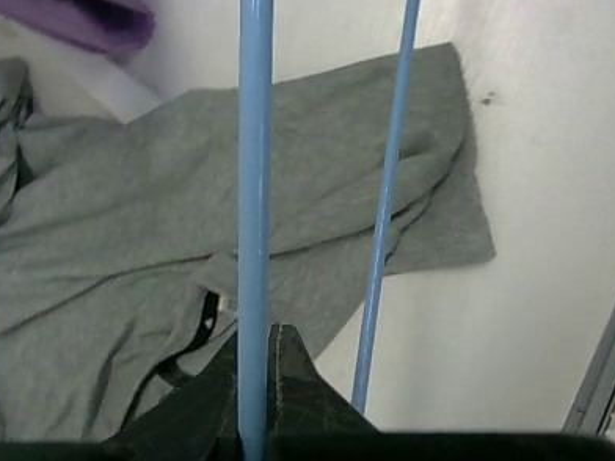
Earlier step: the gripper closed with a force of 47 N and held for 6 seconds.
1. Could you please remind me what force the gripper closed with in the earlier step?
The gripper closed with a force of 47 N.
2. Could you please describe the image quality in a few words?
Slightly soft and grainy, with muted colours.
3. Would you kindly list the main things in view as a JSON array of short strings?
["grey garment", "two blue rods", "purple fabric", "white surface", "dark gripper parts"]
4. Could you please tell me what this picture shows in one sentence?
A grey garment lies spread out on a white surface, seen past two blue rods and dark gripper parts, with some purple fabric at the top left.
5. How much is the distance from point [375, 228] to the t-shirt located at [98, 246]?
21.5 cm
